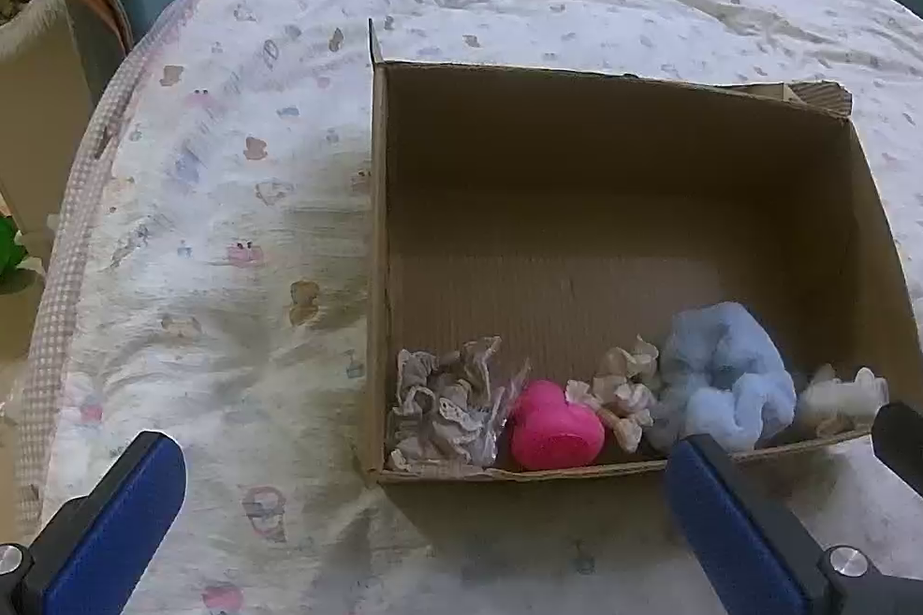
**How wide is the thing at <549, 427>, so I know how far to open the claw? Give it in m.**
Close to 0.046 metres.

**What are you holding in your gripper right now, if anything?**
I'm not holding anything.

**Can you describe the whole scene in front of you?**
A brown cardboard box sits on a pale cloth printed with small colourful pictures. Along its near side is a row of small items, including a bright pink object, a fluffy light blue one and some ruffled beige fabric pieces. Blue and black gripper fingers show at the bottom of the view.

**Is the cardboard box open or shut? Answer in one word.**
Open

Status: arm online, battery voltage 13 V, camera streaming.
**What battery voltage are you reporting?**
13 V

**hey which is further back, the bed at <293, 612> or the thing at <549, 427>**
The thing at <549, 427> is farther.

